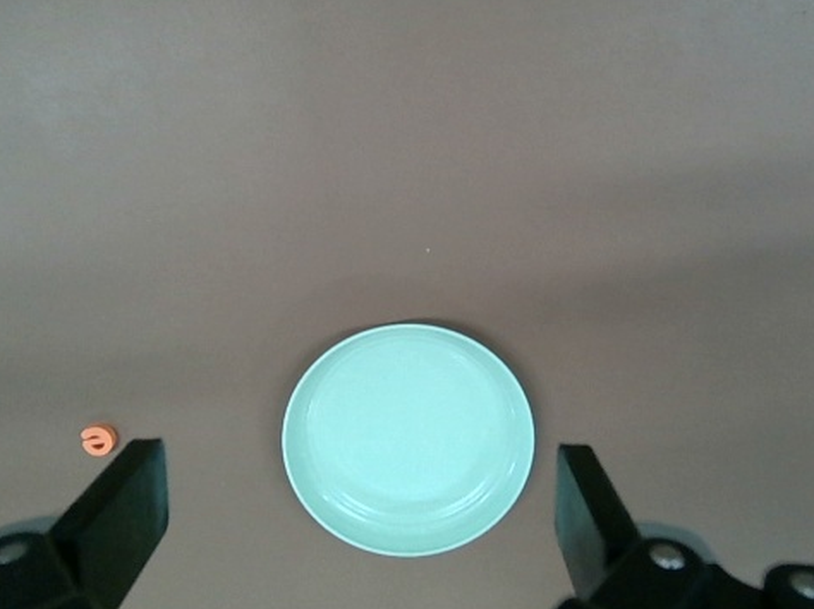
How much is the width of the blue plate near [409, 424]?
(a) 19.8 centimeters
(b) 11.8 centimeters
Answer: a
